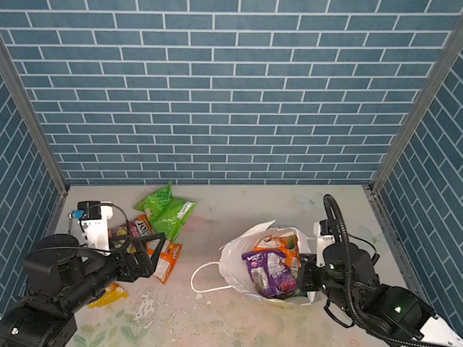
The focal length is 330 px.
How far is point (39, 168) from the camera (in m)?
1.139
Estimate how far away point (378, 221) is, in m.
1.182
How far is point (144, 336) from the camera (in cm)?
88.4
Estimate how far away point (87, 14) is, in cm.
83.3
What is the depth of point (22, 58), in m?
0.918
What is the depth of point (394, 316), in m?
0.484
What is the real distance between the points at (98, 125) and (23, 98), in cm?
22.2
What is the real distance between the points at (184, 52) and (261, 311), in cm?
75.2
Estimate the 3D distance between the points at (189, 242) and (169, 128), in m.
0.387
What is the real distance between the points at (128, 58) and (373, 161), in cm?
90.5
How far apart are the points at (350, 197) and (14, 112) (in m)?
1.171
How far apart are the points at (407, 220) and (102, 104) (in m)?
1.065
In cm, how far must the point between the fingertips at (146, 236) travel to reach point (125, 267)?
10.8
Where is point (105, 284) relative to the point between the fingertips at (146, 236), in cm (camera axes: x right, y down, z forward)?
-4.5, 7.1, -10.4
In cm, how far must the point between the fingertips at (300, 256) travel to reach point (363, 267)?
23.6
